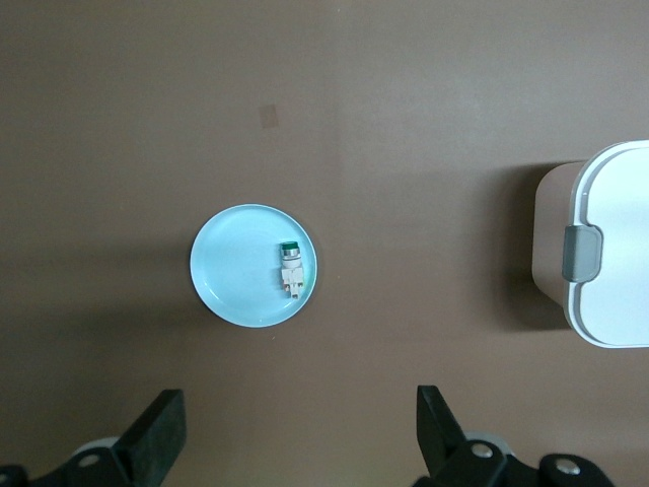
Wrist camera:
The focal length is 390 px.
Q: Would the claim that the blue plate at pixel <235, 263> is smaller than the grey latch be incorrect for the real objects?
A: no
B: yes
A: B
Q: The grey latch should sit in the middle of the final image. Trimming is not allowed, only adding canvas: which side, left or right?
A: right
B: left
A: A
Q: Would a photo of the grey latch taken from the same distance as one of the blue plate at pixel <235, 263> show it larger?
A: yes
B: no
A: B
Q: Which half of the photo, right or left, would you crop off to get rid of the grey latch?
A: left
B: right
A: B
